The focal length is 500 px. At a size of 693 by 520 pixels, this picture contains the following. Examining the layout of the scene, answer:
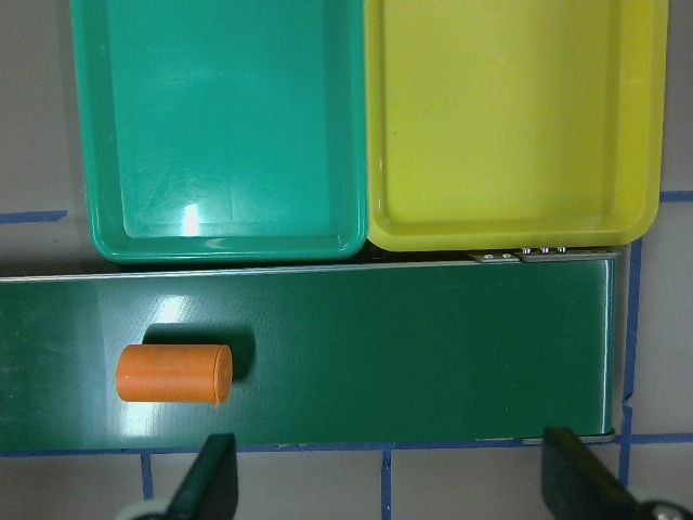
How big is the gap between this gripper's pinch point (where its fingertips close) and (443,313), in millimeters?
266

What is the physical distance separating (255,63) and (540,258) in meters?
0.302

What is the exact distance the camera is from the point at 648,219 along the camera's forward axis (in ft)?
1.442

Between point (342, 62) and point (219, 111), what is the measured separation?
0.395 ft

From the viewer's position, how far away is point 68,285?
420mm

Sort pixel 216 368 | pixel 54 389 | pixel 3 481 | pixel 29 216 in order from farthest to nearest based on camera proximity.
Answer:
pixel 3 481 > pixel 29 216 > pixel 54 389 > pixel 216 368

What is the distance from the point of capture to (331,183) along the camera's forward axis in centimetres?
46.6

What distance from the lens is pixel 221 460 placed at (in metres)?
0.130

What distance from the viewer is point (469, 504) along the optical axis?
50.8 cm

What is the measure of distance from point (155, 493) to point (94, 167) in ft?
1.079

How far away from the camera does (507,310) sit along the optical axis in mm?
416

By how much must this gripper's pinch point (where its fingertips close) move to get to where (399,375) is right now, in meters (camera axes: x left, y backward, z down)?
(-0.031, -0.265, 0.040)

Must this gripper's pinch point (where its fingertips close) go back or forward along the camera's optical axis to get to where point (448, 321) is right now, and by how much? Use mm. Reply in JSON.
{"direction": "forward", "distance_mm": 258}

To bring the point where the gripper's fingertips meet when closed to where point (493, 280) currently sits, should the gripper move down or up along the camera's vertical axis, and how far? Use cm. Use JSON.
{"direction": "up", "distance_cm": 4.1}

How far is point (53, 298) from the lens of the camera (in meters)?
0.421

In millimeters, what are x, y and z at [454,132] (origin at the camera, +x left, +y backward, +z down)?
(-97, -461, -117)

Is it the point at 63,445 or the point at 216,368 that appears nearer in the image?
the point at 216,368

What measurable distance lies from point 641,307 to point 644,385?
3.09 inches

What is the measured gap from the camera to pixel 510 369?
1.385 feet

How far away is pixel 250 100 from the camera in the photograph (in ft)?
1.506

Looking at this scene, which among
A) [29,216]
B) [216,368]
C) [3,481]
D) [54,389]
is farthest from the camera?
[3,481]

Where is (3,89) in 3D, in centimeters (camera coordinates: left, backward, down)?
(32.1, -46.5, -15.9)

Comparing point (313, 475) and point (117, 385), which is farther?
point (313, 475)

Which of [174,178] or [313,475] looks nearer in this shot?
[174,178]

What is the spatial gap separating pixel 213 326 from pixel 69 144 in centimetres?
22.6

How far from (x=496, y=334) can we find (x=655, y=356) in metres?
0.190

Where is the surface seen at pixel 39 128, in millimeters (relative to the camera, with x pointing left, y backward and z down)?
(289, -469, -123)
